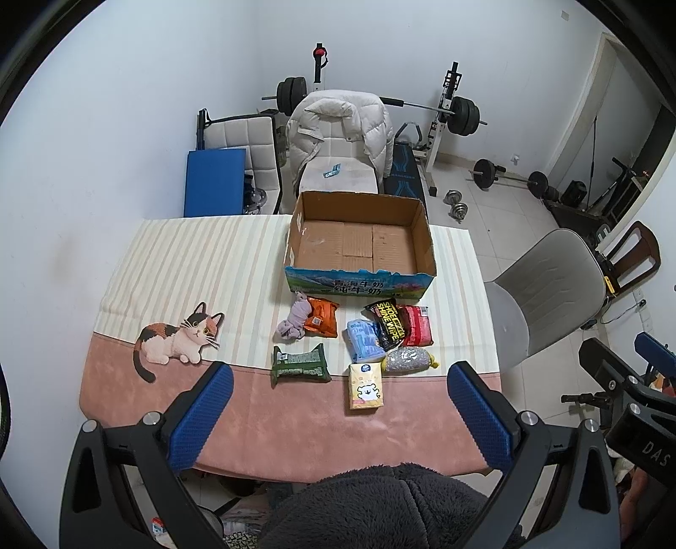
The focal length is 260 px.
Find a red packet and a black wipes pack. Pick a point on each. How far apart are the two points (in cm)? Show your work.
Red packet: at (415, 326), depth ~ 48.4 cm
Black wipes pack: at (389, 324), depth ~ 49.2 cm
Gap across the image ~ 5.1 cm
Depth gap = 49.2 - 48.4 = 0.8 cm
Total distance = sqrt(gap across the image**2 + depth gap**2) = sqrt(5.1**2 + 0.8**2) = 5.2 cm
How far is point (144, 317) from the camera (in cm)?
46.9
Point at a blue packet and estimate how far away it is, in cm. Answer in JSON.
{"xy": [363, 345], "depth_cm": 46.9}
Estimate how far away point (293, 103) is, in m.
1.263
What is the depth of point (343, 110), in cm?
103.2
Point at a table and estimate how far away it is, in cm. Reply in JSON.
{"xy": [296, 422], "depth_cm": 40.2}
